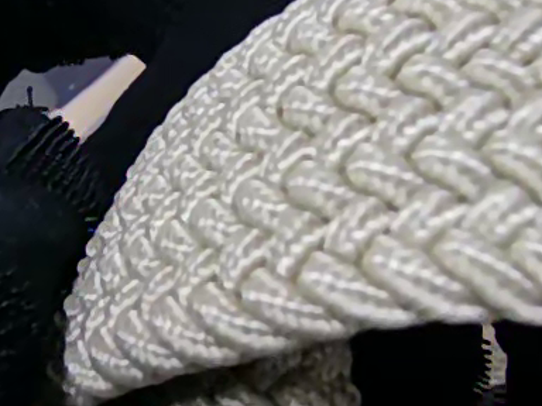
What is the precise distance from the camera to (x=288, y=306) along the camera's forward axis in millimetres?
64

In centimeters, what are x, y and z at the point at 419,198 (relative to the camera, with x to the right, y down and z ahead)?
(1.1, 0.0, 6.2)

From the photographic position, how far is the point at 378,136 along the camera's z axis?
0.212 feet

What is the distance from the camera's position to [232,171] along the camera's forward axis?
71 mm

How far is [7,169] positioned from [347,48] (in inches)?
1.71

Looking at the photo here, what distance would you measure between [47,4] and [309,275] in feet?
0.322

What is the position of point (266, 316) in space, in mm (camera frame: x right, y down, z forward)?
(-1, 9, 64)

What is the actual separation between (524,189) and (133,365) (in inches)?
1.49

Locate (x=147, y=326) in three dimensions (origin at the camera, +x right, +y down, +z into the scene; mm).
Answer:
(-12, 11, 71)

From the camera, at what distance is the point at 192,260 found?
0.070 m

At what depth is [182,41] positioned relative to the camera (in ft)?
0.455

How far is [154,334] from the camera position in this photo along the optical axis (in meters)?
0.070

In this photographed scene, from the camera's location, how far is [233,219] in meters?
0.069

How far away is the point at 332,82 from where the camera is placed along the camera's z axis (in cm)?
6.9

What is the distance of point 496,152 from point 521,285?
0.033ft

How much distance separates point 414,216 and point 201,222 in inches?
0.77

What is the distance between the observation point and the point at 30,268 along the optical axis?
7.7cm
